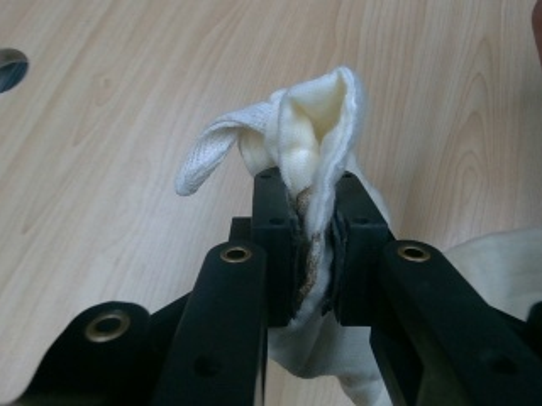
Prompt: Point (12, 263) further away than point (282, 192)?
Response: yes

Prompt: Which is further off, point (85, 173) or point (276, 305)?
Response: Point (85, 173), I'd say.

Prompt: Give an estimate of the distance between point (464, 107) and point (58, 251).
Response: Somewhere around 32.7 cm.

Prompt: How far is point (464, 107) from me, looking through this camera?
Response: Around 29.1 cm.

